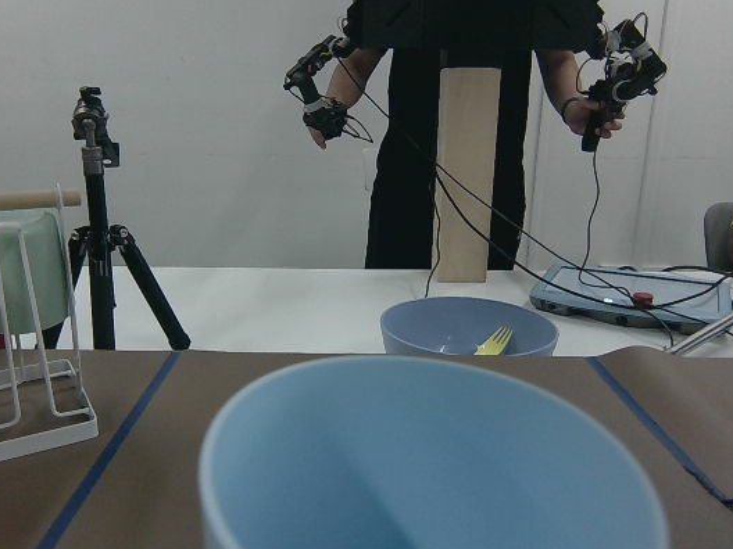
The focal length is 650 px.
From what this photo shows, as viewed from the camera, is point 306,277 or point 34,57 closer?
point 306,277

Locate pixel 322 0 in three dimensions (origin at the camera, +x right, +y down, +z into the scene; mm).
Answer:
(-155, -971, 2274)

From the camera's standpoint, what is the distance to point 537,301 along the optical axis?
42.39 inches

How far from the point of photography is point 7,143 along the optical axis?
231.7cm

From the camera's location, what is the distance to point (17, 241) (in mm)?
445

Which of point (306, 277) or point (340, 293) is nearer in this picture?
point (340, 293)

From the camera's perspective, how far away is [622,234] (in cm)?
258.2

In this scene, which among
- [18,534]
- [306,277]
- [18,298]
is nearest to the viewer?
[18,534]

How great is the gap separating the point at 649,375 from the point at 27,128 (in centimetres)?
236.1

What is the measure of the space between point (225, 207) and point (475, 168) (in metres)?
1.48

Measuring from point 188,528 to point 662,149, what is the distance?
2.52m

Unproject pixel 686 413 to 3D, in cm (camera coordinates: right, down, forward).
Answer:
(25.4, 11.1, 52.5)

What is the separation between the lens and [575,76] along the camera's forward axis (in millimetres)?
1485

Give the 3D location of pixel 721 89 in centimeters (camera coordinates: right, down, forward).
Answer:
(131.7, -68.9, 244.3)

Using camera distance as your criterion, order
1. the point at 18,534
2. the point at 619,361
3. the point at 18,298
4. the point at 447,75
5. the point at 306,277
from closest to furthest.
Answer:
the point at 18,534 < the point at 18,298 < the point at 619,361 < the point at 447,75 < the point at 306,277

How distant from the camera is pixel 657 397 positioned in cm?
54.9

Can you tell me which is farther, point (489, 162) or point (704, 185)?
point (704, 185)

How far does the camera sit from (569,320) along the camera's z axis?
3.349ft

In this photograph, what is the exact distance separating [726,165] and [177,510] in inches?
105.14

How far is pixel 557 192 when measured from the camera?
2.52 meters

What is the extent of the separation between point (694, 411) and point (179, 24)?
7.197 feet

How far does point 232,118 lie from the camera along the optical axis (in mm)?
2358

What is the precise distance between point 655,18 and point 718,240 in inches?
45.55
